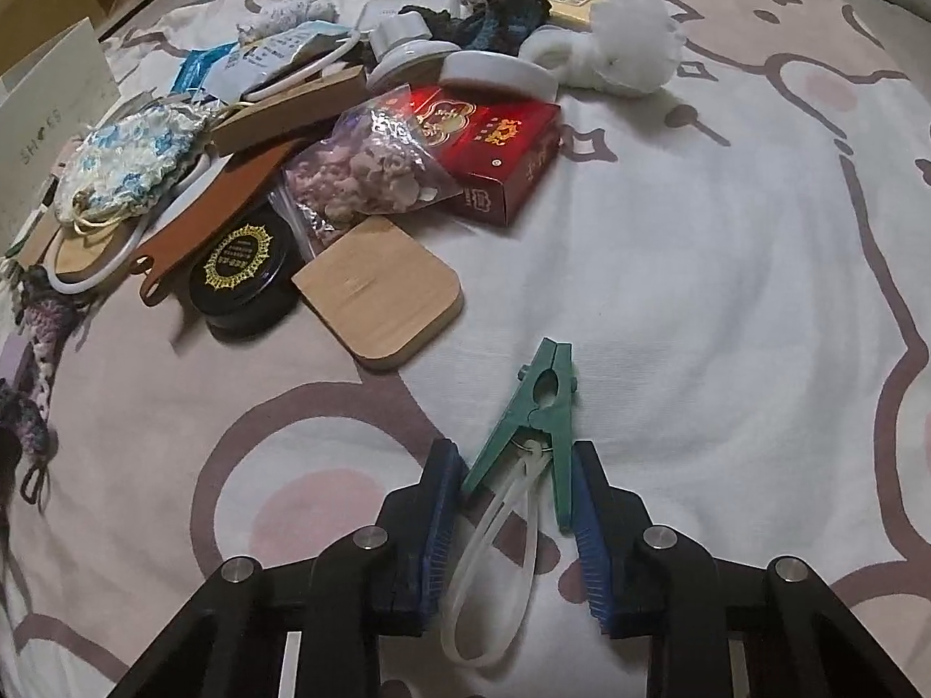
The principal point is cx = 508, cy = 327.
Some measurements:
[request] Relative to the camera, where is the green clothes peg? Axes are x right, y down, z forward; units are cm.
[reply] (0.8, 1.8, 12.7)
